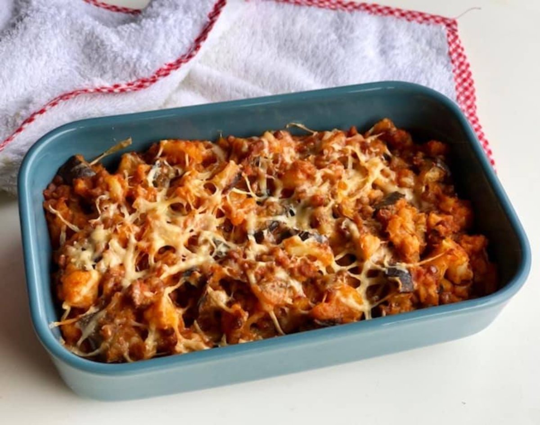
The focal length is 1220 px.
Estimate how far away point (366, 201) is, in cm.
66.8
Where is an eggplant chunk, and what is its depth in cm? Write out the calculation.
Position in the image: (75, 169)
Endpoints: (57, 173), (89, 165)
Size in pixels = √((89 − 57)² + (173 − 165)²) = 33 px
Real size ≈ 1.8 cm
Distance from the camera = focal length × real size ÷ size in pixels = 1220 × 1.8 ÷ 33 = 66.5 cm
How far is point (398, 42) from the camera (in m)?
0.803
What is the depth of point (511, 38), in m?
0.836
